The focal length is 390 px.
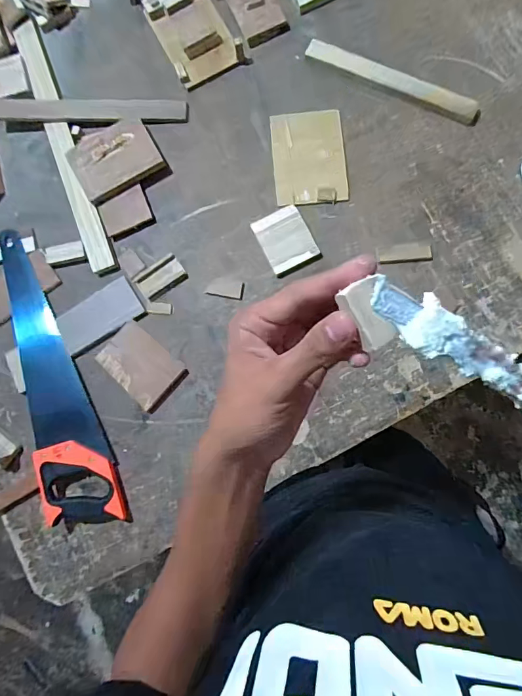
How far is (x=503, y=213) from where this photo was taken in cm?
67.2

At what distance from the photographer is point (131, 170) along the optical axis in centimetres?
68.0

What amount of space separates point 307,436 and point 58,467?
415mm

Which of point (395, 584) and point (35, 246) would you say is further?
point (35, 246)

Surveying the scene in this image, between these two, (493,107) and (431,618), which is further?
(493,107)

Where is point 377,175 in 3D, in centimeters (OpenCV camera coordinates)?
(20.7, -30.6, 69.2)

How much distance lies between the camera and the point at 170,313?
0.676m

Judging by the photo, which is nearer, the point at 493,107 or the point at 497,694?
the point at 497,694

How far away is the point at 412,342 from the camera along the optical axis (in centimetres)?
18.9

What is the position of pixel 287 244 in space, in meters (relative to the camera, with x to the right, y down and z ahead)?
(0.046, -0.178, 0.673)

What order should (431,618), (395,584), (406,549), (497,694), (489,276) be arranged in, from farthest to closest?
(489,276) > (406,549) > (395,584) > (431,618) > (497,694)

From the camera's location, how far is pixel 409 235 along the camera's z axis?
67.1cm

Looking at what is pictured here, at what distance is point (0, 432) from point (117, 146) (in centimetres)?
53.8

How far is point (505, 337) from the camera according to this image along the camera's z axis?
0.650 meters

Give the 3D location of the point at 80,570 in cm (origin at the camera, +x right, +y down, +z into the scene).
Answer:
(-30.5, 37.6, 67.0)

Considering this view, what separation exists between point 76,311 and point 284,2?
68.2 centimetres

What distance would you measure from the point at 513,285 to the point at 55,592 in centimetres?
93.2

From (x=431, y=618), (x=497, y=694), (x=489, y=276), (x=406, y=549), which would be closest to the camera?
(x=497, y=694)

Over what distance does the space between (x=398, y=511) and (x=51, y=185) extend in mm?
761

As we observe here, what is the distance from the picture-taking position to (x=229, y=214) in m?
0.684

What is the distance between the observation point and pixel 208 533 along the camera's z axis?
267mm

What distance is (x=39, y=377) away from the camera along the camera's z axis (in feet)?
2.195

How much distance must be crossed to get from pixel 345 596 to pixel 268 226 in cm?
55.6
